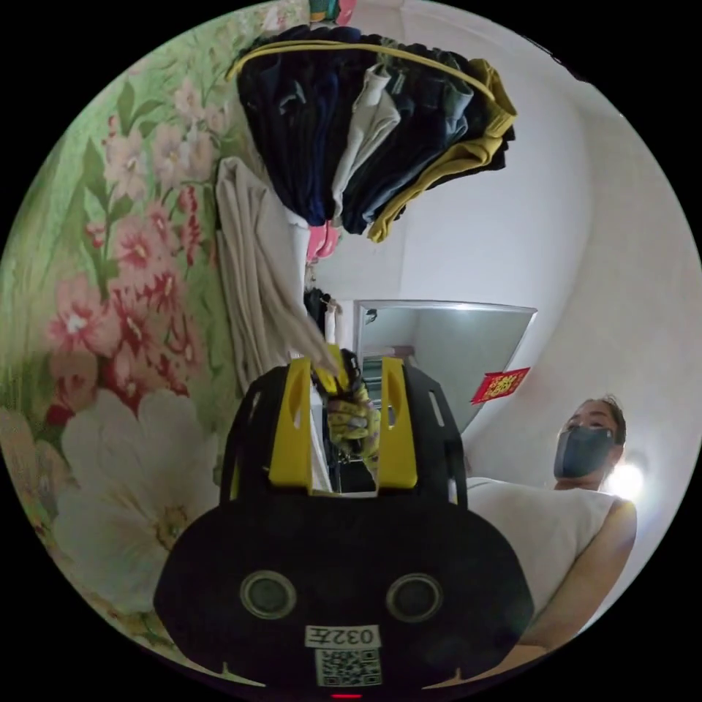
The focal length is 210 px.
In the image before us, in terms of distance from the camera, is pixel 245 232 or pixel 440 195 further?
pixel 440 195

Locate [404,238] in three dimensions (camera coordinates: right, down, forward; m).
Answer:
(0.301, -0.697, 1.047)

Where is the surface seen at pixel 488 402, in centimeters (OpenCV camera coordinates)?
(168.1, 52.7, 219.3)

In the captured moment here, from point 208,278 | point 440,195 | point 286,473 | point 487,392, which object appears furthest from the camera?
point 487,392

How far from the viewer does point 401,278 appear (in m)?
1.218

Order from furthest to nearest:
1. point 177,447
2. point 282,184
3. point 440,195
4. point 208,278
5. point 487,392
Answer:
1. point 487,392
2. point 440,195
3. point 282,184
4. point 208,278
5. point 177,447

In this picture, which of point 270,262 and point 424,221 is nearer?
point 270,262

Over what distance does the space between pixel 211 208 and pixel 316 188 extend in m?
0.319

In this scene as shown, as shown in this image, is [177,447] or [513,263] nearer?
[177,447]

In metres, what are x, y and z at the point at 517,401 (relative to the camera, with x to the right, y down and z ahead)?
(2.118, 0.537, 2.109)

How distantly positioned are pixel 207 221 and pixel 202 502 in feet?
0.704

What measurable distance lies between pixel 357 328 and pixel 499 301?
3.861 feet

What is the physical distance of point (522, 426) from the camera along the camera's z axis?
1.967 meters

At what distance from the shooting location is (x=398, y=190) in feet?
1.113

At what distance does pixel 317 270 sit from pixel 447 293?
889mm

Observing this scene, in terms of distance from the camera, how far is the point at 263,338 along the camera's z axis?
0.202m

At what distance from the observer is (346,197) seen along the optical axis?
15.26 inches

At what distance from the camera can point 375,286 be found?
1.236 metres

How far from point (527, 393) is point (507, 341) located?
854 mm

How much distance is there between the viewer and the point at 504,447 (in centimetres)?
217.7

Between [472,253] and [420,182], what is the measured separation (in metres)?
1.117

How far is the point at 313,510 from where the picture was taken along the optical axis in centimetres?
4.8

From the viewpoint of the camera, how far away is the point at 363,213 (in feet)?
1.419
